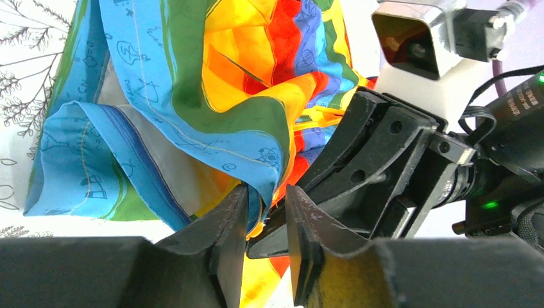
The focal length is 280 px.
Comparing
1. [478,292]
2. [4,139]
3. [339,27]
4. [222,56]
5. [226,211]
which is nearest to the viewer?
[478,292]

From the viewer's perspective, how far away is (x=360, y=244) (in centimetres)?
7.1

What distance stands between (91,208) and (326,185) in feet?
0.463

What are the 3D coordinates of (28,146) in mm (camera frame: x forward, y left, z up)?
(152, 136, 6)

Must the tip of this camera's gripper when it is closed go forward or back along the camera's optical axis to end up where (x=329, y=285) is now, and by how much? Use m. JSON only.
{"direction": "back", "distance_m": 0.095}

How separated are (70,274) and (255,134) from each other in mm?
142

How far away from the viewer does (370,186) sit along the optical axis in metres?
0.172

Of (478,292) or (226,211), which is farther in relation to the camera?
(226,211)

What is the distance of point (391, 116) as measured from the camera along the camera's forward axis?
0.499 feet

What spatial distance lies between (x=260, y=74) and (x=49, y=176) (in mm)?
229

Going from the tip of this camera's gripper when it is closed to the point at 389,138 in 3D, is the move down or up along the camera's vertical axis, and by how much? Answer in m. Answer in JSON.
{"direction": "up", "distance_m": 0.029}

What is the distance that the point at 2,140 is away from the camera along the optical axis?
14.3 centimetres

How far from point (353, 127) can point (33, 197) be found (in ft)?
0.614

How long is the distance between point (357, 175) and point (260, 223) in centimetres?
6.1

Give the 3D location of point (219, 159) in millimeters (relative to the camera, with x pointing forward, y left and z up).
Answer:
(153, 30, -1)

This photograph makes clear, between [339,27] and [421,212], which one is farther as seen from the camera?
[339,27]

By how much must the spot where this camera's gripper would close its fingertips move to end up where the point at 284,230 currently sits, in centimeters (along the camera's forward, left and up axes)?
(1.3, -0.9, -2.5)

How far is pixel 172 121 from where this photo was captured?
0.185 metres

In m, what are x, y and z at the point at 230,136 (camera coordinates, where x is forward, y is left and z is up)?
(0.170, 0.026, 0.012)

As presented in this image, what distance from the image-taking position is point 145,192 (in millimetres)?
177

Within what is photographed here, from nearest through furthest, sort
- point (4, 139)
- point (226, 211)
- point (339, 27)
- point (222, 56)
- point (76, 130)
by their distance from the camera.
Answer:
1. point (226, 211)
2. point (4, 139)
3. point (76, 130)
4. point (222, 56)
5. point (339, 27)

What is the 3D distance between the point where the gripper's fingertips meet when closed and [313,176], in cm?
3.4

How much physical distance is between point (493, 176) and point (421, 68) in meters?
0.114

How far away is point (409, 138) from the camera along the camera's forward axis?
142 mm

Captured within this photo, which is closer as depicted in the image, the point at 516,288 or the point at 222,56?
the point at 516,288

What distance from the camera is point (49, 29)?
157 millimetres

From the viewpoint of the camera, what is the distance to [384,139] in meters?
0.152
